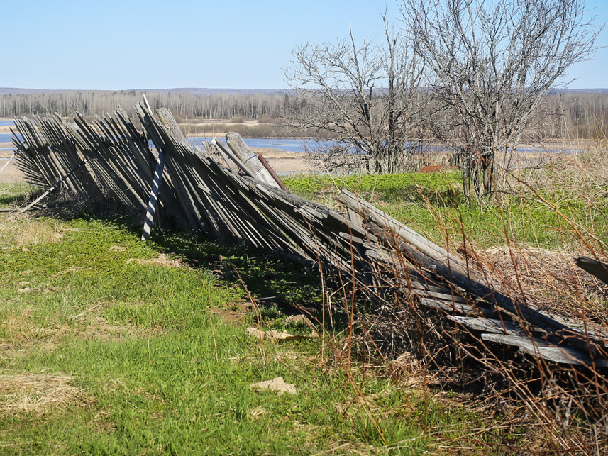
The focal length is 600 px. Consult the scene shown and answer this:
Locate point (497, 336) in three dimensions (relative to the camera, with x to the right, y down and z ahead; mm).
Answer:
(871, 489, 2810)

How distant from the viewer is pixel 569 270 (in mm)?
3729

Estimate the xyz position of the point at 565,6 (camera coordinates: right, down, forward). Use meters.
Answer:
(3.76, -3.21, 8.87)

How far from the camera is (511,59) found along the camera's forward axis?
349 inches

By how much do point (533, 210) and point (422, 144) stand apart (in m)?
9.26

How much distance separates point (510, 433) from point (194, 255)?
4135 mm

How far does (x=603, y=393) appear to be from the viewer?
8.32ft

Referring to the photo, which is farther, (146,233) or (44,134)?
(44,134)

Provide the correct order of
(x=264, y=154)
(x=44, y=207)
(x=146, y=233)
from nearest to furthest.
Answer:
(x=146, y=233)
(x=44, y=207)
(x=264, y=154)

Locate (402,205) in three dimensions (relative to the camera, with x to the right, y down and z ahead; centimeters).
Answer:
(144, -34, 900)

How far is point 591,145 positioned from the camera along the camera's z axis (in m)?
8.27

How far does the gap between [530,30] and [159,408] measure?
810cm

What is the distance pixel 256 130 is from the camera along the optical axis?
63.0 metres

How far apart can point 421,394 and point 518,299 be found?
28.3 inches

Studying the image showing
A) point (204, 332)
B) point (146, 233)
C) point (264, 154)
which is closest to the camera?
point (204, 332)

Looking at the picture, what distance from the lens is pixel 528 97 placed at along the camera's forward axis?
9066mm

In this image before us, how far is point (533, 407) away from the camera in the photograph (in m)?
2.63

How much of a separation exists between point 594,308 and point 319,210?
1899mm

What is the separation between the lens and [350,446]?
2609mm

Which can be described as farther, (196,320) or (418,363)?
(196,320)

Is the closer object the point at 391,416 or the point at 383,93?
the point at 391,416

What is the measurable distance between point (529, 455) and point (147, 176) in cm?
605

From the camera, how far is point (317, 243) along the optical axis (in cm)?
449
